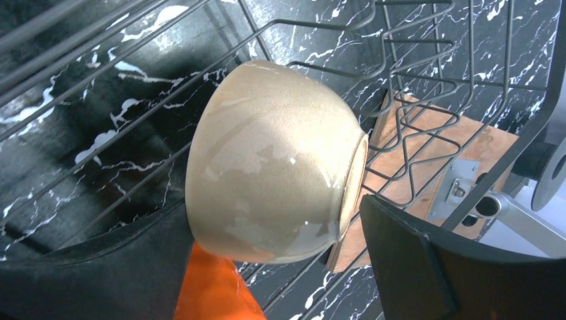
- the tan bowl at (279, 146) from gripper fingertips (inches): 1.8
